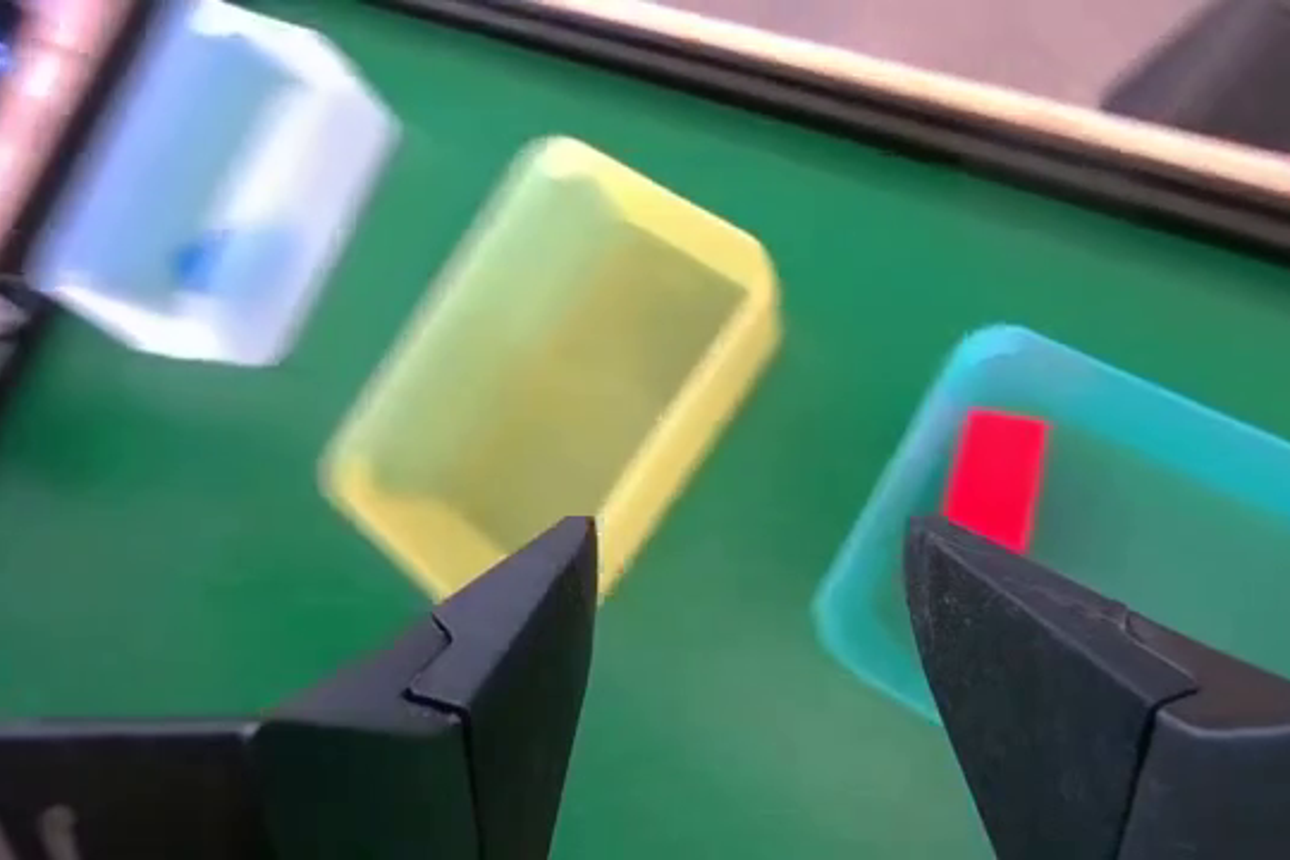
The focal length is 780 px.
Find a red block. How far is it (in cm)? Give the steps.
Location: (992, 469)
Opposite edges: (952, 468), (1041, 488)
Span in the image = sqrt((1041 - 952)^2 + (488 - 468)^2) = 91 px
Actual span ≈ 3.3 cm
Distance = focal length * actual span / span in the image = 780 * 3.3 / 91 = 28.3 cm
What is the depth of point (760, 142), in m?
0.407
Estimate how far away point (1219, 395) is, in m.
0.309
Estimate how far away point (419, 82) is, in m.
0.503
